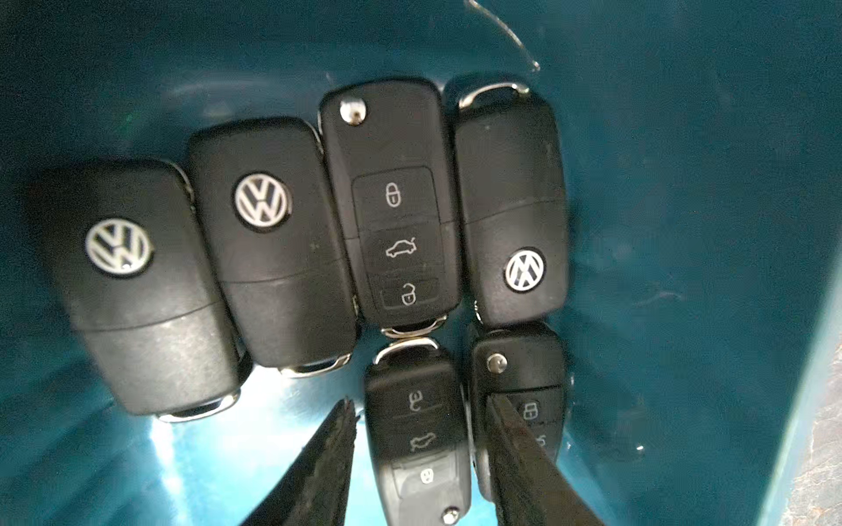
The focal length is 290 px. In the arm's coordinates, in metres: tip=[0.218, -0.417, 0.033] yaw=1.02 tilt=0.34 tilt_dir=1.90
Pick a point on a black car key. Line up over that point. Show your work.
Black car key: at (416, 422)
Going straight down, the gripper lands at: (420, 418)
Offset right in the image ≈ -0.001 m
Offset up in the image ≈ 0.002 m
Image right, in the arm's axes = (cos(yaw), sin(yaw)) = (cos(1.02), sin(1.02)) = (0.523, 0.852)
Image up, in the arm's axes = (-sin(yaw), cos(yaw)) = (-0.852, 0.523)
Move = offset right × image right + offset up × image up = -0.001 × (0.523, 0.852) + 0.002 × (-0.852, 0.523) = (-0.002, 0.000) m
Goal = tip + move = (0.218, -0.417) + (-0.002, 0.000) = (0.216, -0.417) m
Distance to move = √((-0.002)² + 0.000²) = 0.002 m
Already lined up (within 0.02 m)? 0.002 < 0.02, so yes
